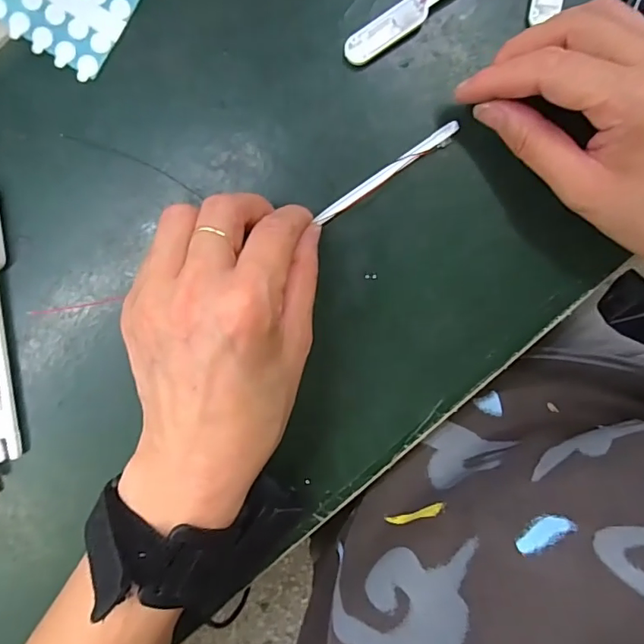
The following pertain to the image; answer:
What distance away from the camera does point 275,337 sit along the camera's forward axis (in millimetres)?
207

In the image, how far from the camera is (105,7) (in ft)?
0.814

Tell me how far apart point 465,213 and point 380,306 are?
2.64 inches

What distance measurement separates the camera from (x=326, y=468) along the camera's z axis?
0.941 feet

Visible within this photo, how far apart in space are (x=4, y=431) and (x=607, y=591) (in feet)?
0.980

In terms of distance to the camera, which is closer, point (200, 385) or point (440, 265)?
point (200, 385)

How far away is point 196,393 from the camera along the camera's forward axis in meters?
0.204

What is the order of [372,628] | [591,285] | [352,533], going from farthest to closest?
[352,533] → [591,285] → [372,628]

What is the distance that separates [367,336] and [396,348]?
1.7 centimetres

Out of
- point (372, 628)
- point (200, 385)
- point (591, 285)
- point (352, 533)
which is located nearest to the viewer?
point (200, 385)

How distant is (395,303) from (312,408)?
0.247 ft

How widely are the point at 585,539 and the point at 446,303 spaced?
0.410ft

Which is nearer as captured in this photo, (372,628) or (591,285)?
(372,628)

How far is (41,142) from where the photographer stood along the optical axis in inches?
10.19

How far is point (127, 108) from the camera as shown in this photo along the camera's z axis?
0.257 m

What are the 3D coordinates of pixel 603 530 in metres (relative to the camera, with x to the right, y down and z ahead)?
(0.124, 0.091, 0.223)

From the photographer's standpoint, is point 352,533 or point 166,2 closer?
point 166,2

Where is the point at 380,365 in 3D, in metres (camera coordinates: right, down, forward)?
(0.033, 0.024, 0.279)

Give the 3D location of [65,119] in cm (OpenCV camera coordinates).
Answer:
(-13.3, -10.6, 25.8)

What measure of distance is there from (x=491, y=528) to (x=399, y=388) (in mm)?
81

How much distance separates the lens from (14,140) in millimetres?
258

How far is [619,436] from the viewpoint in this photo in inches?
10.71

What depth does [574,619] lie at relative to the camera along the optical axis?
7.97 inches
